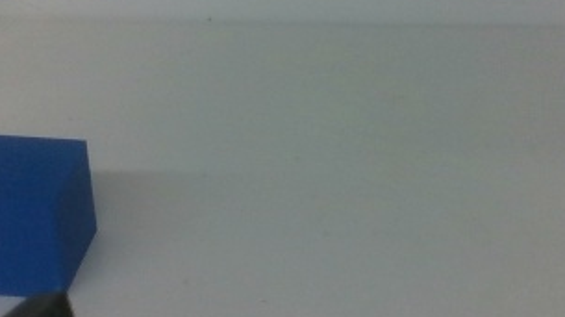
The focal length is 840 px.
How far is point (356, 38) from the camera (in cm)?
62.0
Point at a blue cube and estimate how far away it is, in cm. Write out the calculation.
Location: (12, 191)
Edges: (11, 136), (11, 293)
Apparent size = 293 - 136 = 157 px
Physical size ~ 7.0 cm
Distance = focal length * physical size / apparent size = 840 * 7.0 / 157 = 37.5 cm
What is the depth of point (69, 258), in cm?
36.9
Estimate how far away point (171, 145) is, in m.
0.48
